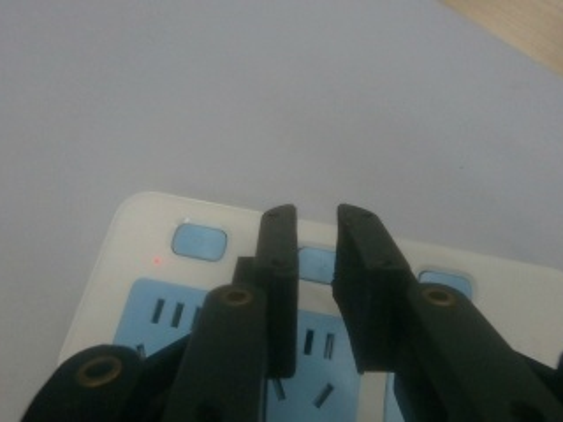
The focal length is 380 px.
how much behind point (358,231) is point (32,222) 2.8 inches
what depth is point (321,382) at 4.5 inches
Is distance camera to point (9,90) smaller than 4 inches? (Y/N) N
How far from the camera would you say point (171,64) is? 7.6 inches
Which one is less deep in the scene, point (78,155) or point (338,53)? Point (78,155)
